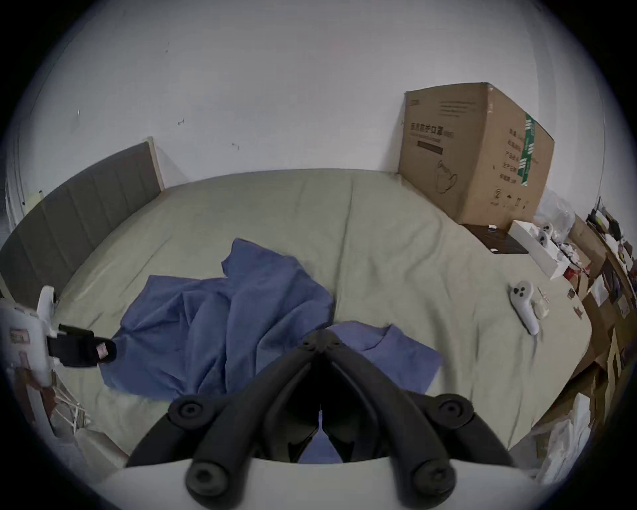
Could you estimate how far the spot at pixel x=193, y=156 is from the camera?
Approximately 851mm.

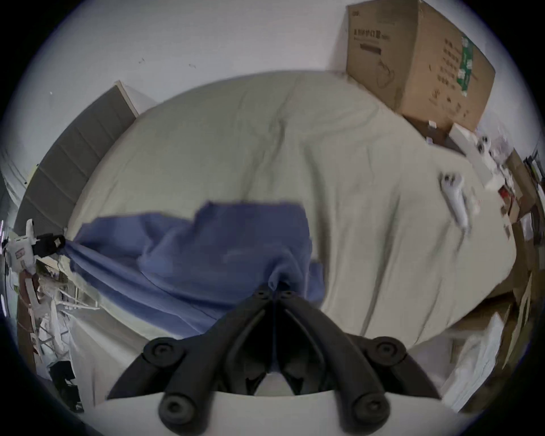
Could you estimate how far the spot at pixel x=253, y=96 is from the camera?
Approximately 453mm.

